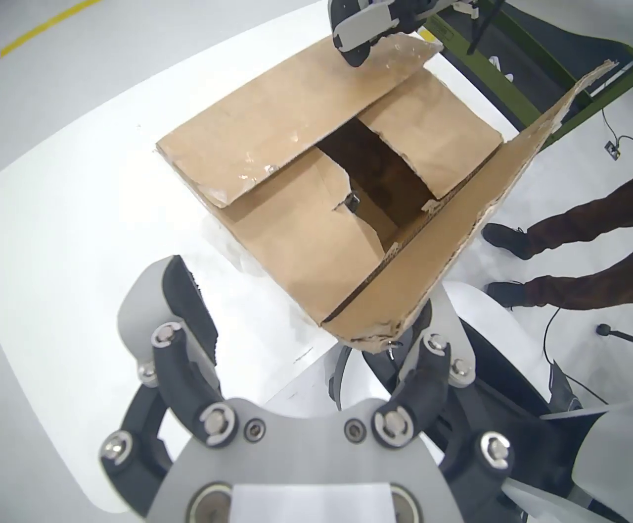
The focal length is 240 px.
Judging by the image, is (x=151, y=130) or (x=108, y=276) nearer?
(x=108, y=276)

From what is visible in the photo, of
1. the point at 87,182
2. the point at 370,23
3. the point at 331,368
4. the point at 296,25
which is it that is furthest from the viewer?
the point at 331,368

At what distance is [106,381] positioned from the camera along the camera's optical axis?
321 millimetres

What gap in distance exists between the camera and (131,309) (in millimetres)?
82

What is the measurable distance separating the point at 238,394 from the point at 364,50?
16.87 inches

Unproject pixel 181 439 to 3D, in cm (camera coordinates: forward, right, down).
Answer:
(31.3, -17.6, 24.3)

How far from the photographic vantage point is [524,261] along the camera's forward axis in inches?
44.19

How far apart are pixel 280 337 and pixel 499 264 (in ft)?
4.03

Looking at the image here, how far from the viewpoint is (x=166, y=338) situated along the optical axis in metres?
0.08

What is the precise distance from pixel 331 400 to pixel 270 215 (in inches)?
35.05

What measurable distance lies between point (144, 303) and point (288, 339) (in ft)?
0.95

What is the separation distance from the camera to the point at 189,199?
38.7 cm

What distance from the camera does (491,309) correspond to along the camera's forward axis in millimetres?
684

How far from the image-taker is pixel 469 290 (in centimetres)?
70.6

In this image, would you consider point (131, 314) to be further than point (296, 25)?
No

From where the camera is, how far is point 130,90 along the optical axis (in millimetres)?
419

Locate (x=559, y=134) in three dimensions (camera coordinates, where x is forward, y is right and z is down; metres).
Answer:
(0.689, 0.818, -0.420)

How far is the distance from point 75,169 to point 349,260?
49.5cm

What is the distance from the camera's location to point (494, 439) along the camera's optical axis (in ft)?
0.21

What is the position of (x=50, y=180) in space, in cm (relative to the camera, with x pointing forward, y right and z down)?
(37.2, -44.3, -14.4)

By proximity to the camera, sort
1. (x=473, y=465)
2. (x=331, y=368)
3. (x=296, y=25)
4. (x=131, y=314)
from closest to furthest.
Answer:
1. (x=473, y=465)
2. (x=131, y=314)
3. (x=296, y=25)
4. (x=331, y=368)

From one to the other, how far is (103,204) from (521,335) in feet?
3.50
